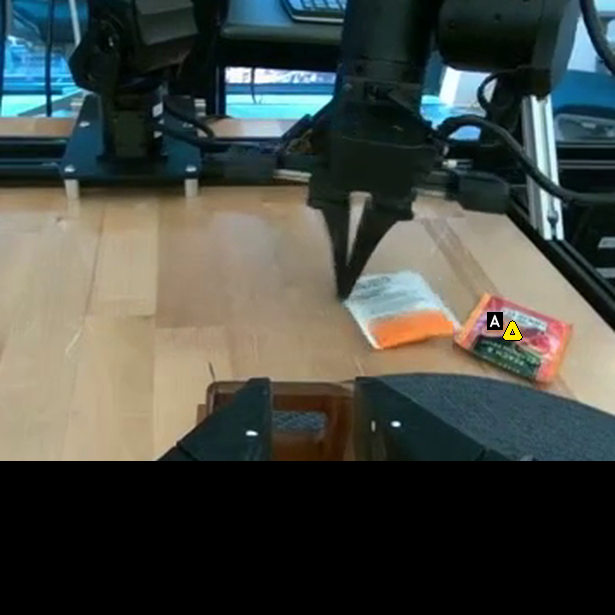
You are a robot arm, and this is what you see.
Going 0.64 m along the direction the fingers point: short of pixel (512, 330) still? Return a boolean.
False
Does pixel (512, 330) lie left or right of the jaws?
My answer: right.
